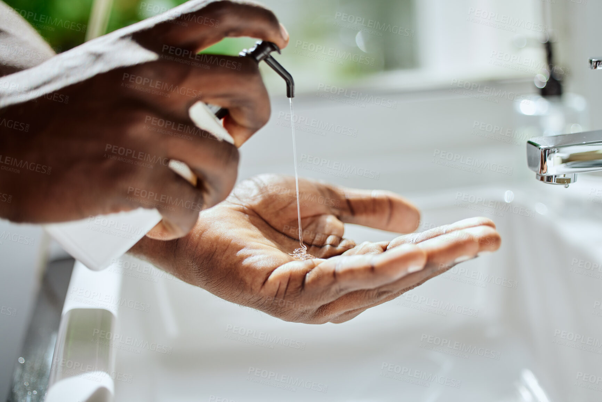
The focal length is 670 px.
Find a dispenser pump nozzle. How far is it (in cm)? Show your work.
Pixel: (271, 61)
Endpoints: (255, 43), (294, 95)
Apparent size = sqrt((294 - 255)^2 + (95 - 43)^2) = 65 px
Physical size ≈ 3.0 cm
Depth = focal length * physical size / apparent size = 670 * 3.0 / 65 = 30.9 cm
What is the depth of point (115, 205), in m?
0.287
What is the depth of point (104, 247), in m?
0.306
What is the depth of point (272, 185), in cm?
45.9
